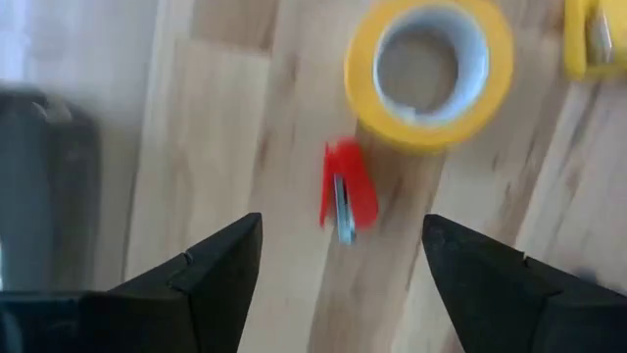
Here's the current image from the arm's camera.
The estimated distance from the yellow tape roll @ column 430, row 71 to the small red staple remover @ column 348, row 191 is 6.5 cm.
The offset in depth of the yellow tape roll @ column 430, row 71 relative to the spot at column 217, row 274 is 7.2 cm.
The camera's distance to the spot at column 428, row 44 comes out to 13.9 cm.
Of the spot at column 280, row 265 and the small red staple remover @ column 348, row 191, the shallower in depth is the small red staple remover @ column 348, row 191.
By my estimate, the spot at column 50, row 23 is 14.5 cm from the camera.
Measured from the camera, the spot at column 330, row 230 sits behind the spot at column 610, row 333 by 11.1 cm.
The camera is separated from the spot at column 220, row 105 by 14.9 cm.
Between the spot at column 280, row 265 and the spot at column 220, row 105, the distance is 8.4 cm.
